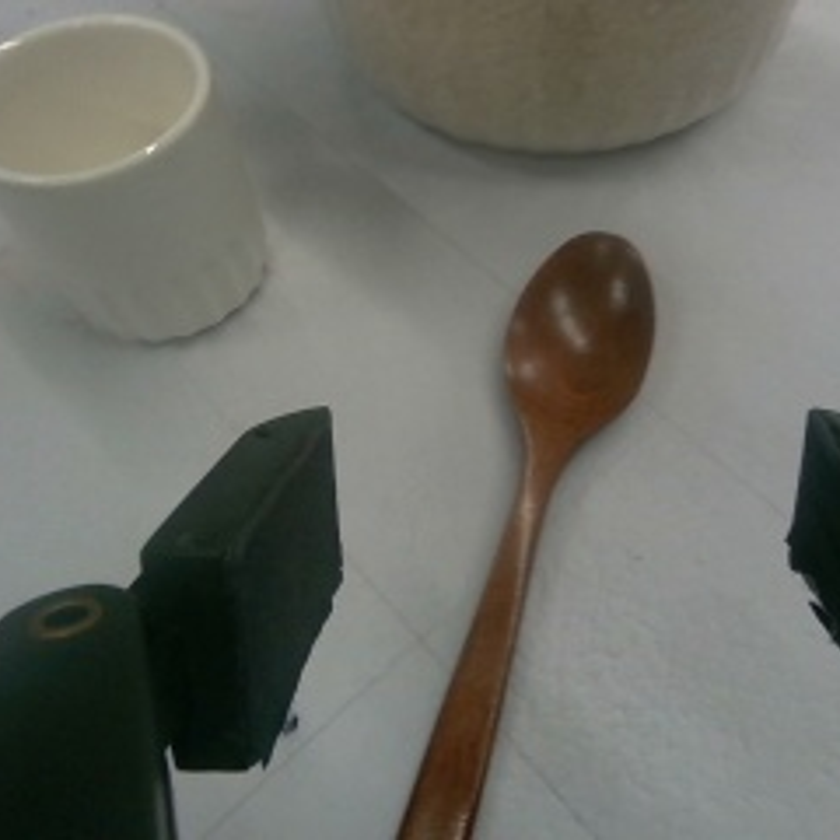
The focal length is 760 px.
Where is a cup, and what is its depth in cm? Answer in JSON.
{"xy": [89, 131], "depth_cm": 22.0}
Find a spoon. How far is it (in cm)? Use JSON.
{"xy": [579, 337], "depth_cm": 21.5}
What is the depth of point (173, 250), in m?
0.200
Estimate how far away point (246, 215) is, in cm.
22.1
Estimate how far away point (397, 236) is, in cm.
25.3
